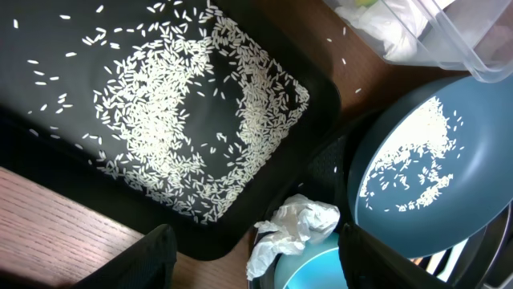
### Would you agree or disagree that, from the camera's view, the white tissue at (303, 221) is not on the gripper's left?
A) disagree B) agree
B

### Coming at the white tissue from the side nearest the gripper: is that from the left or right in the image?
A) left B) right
A

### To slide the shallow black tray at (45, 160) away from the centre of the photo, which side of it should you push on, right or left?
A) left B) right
B

